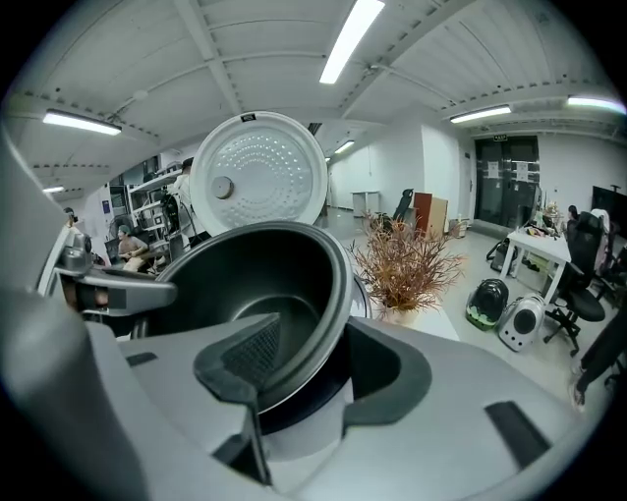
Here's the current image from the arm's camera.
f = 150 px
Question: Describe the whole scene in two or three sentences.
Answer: A grey gripper in the foreground is at a dark, round cooking pot, with an open white lid dotted with small bumps behind it. Beyond it is a bright indoor workspace with a reddish-brown dried plant, a white table, a black office chair and two bags on the floor. A few people are partly visible at the sides of the room, and long lights hang from the ceiling.

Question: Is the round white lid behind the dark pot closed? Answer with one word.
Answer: No

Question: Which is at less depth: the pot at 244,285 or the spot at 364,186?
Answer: The pot at 244,285

